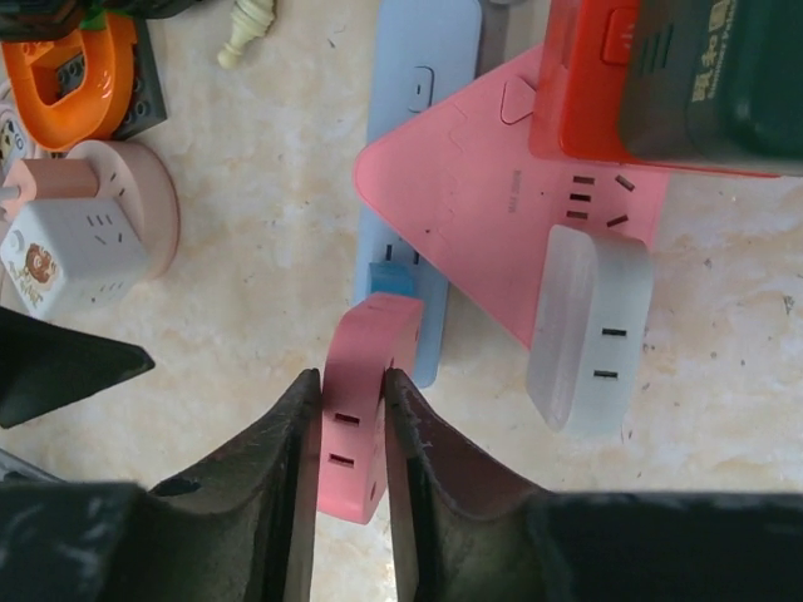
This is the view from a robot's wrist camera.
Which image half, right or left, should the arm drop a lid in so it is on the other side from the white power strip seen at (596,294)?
Left
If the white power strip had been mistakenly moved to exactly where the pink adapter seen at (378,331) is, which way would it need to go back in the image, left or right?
Right
